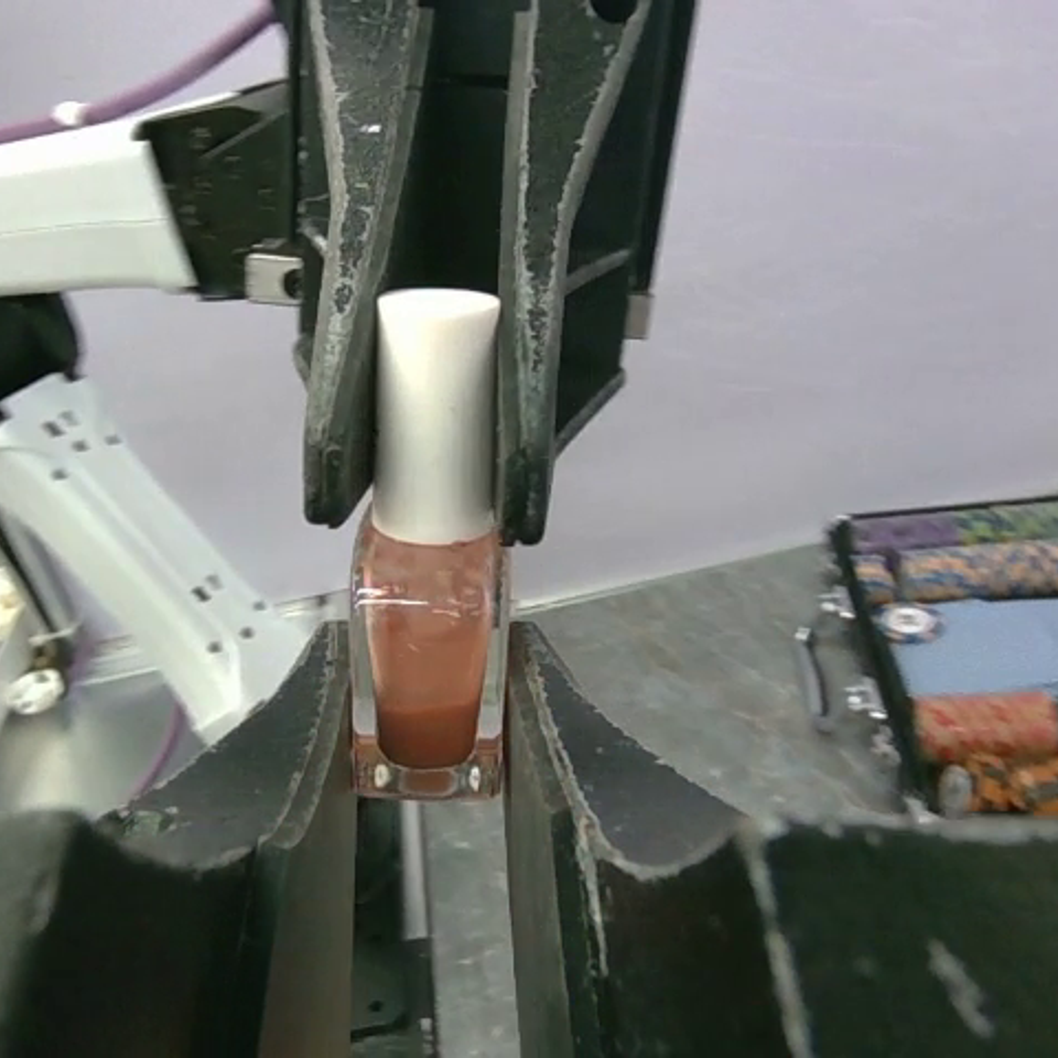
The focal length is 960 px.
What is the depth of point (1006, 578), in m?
0.611
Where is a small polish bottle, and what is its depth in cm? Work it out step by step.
Pixel: (428, 618)
Edges: (358, 544), (499, 544)
Apparent span = 499 - 358 = 141 px
Actual span ~ 1.8 cm
Distance = focal length * actual span / apparent span = 960 * 1.8 / 141 = 12.3 cm
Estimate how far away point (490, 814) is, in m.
0.583
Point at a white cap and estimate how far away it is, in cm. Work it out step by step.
Pixel: (435, 369)
Edges: (375, 415), (494, 417)
Apparent span = sqrt((494 - 375)**2 + (417 - 415)**2) = 119 px
Actual span ~ 1.5 cm
Distance = focal length * actual span / apparent span = 960 * 1.5 / 119 = 12.1 cm
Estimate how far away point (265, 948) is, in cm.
6.0
